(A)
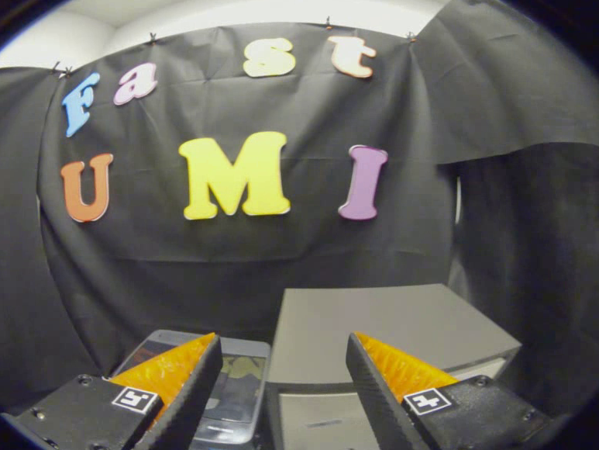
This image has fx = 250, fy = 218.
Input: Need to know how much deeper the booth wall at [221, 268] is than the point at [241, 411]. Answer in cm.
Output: 37.7cm
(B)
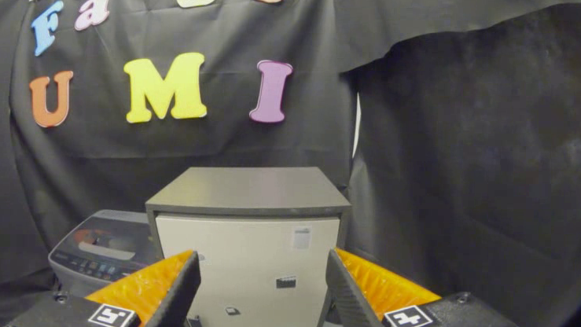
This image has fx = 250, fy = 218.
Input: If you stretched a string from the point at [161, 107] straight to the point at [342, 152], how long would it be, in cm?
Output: 66.7cm
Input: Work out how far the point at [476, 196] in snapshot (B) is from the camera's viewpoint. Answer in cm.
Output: 45.5cm
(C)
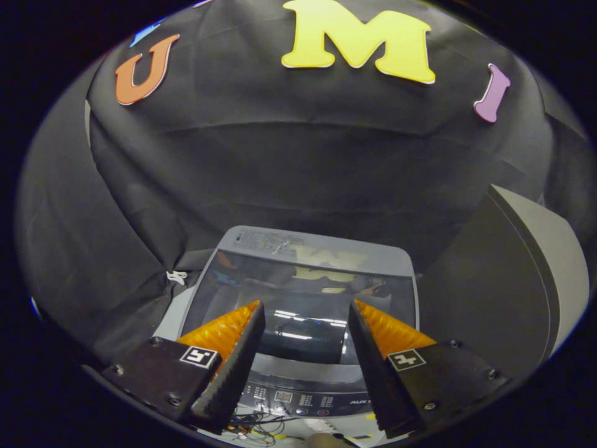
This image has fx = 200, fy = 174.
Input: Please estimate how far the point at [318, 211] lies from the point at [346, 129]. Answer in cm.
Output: 20.5cm
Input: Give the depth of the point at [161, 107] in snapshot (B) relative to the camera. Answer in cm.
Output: 78.6cm
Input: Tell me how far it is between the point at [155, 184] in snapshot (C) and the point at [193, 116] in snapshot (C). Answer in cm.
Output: 24.7cm
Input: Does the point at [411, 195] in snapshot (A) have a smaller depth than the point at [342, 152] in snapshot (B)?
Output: Yes
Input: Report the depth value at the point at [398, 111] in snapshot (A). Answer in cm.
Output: 69.7cm
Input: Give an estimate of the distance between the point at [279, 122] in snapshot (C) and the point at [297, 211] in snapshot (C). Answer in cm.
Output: 21.7cm
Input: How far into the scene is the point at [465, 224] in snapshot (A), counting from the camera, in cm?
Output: 71.1cm
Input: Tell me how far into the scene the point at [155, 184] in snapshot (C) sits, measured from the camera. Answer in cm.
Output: 42.4cm
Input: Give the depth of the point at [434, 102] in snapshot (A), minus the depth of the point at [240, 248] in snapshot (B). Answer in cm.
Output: 28.6cm
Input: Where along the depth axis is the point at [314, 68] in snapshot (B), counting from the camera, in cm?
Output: 84.1cm
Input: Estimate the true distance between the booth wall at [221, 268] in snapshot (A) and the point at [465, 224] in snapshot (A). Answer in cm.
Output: 81.2cm
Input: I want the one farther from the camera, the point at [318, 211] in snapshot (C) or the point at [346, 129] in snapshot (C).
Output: The point at [318, 211] in snapshot (C)
